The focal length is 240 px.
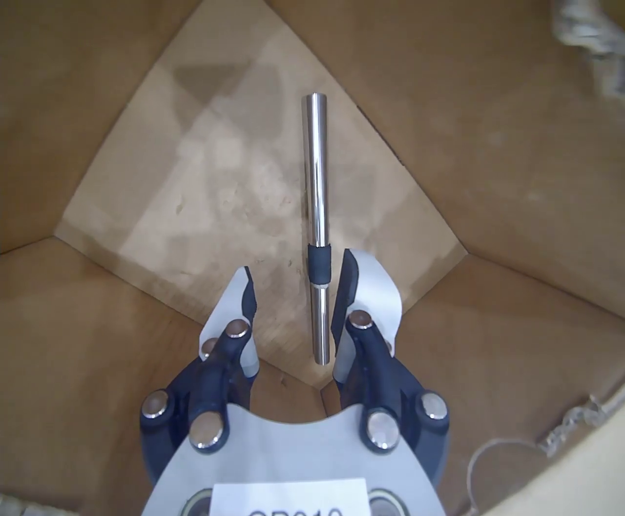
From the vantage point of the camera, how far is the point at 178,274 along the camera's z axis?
0.197 metres

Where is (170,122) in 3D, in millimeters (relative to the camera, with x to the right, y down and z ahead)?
(-94, -93, 157)

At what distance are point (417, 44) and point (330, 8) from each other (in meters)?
0.051

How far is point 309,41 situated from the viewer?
147 mm

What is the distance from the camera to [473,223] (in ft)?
0.608

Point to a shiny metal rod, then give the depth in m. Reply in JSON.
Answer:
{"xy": [317, 186], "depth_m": 0.176}

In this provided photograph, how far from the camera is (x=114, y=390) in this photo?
0.421 ft

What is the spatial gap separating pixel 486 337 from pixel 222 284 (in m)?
0.223

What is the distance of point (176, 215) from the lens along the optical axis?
180mm

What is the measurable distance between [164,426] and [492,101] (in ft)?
0.541

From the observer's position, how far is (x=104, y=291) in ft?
0.553

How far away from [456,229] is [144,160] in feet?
0.870

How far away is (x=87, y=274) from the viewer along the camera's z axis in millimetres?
168

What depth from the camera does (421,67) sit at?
4.04 inches

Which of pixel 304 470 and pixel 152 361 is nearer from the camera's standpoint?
pixel 304 470

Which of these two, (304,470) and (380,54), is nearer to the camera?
(304,470)

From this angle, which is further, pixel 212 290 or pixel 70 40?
pixel 212 290

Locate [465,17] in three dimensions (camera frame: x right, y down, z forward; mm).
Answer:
(53, -81, 70)
